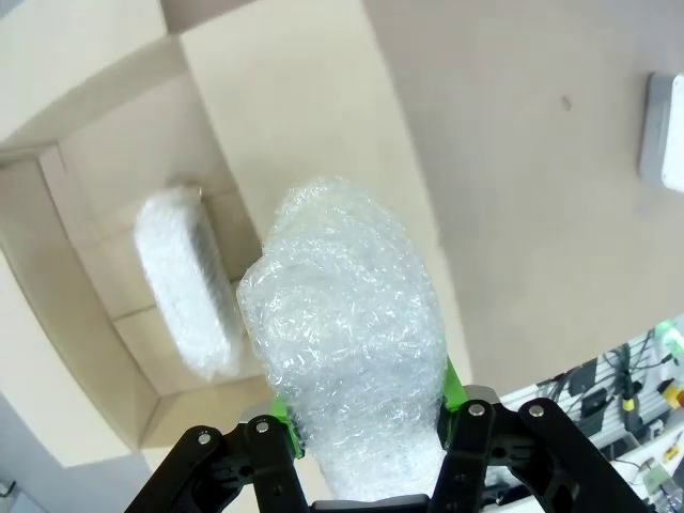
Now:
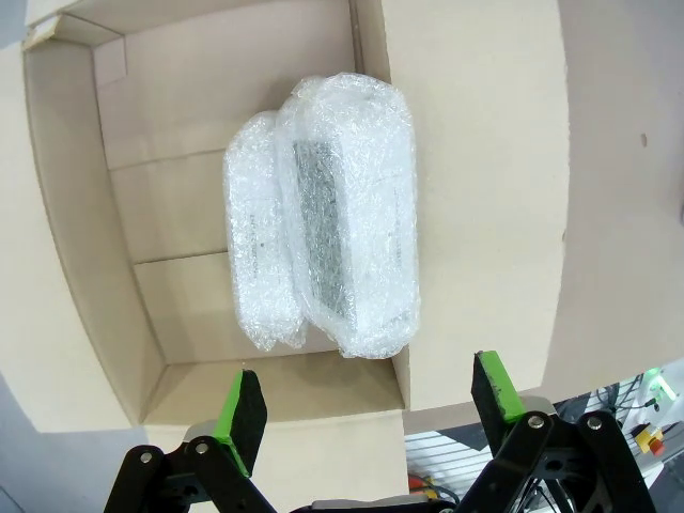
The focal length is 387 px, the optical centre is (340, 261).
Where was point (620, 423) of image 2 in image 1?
[639, 384]
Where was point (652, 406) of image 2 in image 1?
[671, 361]
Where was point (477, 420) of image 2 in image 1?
hidden
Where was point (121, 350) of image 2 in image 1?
[112, 392]
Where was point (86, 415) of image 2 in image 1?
[95, 447]
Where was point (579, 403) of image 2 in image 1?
[589, 371]
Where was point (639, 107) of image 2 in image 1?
[552, 68]
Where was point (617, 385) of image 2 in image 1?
[626, 346]
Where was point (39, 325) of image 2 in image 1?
[44, 384]
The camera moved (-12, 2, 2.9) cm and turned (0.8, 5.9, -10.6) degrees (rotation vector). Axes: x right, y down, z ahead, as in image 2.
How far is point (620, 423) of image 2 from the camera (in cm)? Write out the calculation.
Same point in image 1: (639, 384)
Lens distortion: too large to triangulate
Depth by eye ≈ 70.8 cm
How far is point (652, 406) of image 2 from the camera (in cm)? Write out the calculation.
Same point in image 1: (671, 361)
Lens distortion: too large to triangulate
Depth by eye ≈ 66.3 cm
